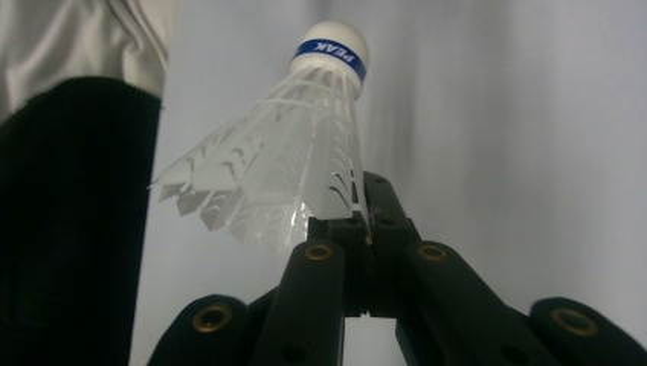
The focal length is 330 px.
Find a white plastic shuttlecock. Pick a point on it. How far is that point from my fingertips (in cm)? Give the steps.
Where the fingertips would meet: at (349, 202), depth ≈ 11.2 cm
White plastic shuttlecock: at (270, 173), depth ≈ 7.2 cm
Ahead = object depth - fingertip depth = 7.2 - 11.2 = -4.0 cm
Right of the fingertips ≈ -2.0 cm
Down from the fingertips ≈ -0.9 cm
Distance = √(ahead² + right² + down²) = √((-4.0)² + (-2.0)² + (-0.9)²) = 4.6 cm
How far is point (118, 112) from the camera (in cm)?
23.2
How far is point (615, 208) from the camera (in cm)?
18.2
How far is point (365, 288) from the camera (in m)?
0.077
